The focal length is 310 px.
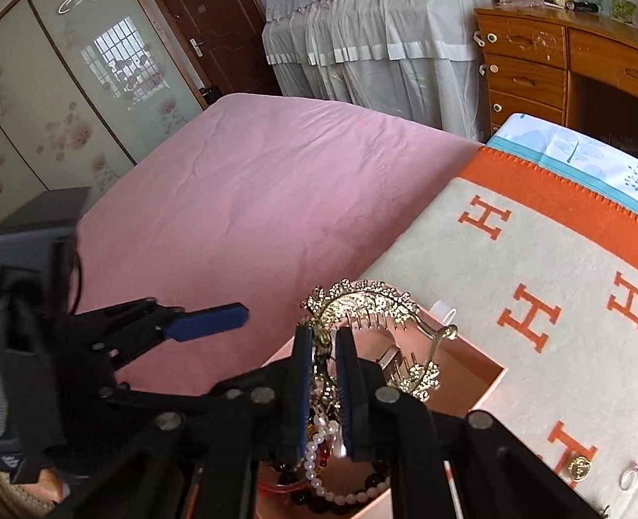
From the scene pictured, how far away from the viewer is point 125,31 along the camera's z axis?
1.39 m

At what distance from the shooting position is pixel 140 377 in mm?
488

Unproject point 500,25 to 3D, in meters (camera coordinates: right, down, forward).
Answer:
(0.600, -0.773, 0.646)

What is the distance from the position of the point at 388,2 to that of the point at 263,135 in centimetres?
76.9

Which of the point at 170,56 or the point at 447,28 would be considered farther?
the point at 170,56

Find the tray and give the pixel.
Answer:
(486, 386)

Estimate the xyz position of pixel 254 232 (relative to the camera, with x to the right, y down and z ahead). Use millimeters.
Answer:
(-131, -55, 613)

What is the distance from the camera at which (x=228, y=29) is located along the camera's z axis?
2.26m

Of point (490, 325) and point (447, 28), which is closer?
point (490, 325)

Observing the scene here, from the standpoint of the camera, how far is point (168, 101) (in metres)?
1.93

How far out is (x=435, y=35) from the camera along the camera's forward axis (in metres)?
0.83

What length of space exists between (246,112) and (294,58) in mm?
808

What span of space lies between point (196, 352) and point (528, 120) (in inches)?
25.40

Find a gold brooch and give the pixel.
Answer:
(579,467)

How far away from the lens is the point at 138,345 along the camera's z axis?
154mm

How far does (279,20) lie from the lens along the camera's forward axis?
1522 millimetres

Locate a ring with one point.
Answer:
(629,478)

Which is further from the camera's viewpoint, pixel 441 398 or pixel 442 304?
pixel 442 304

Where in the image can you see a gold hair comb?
[366,296]

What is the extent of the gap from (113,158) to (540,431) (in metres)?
2.63

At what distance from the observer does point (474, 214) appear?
281 mm
